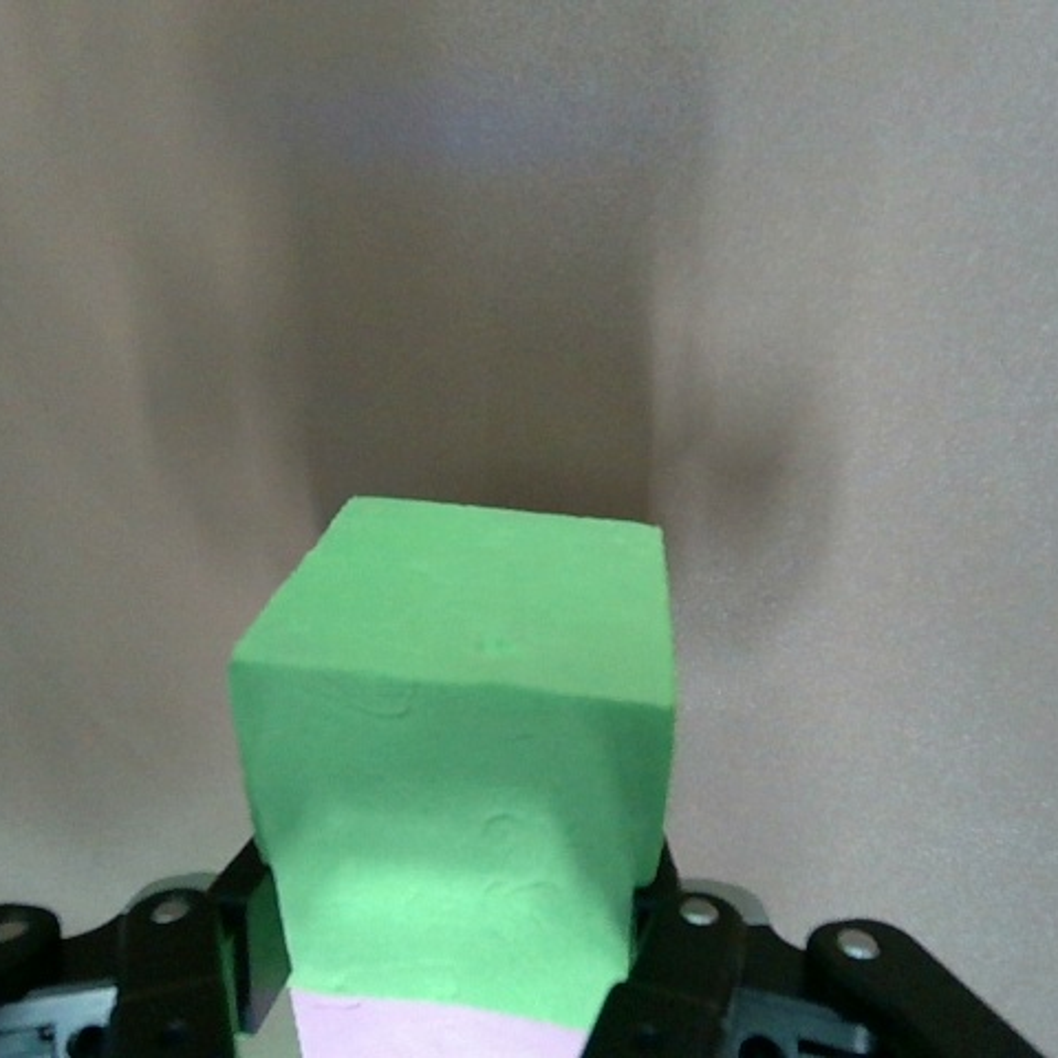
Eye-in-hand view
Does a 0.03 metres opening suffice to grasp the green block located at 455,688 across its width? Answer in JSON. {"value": false}
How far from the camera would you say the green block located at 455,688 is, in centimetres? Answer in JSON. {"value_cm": 11.3}
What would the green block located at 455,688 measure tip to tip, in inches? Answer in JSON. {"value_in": 3.3}
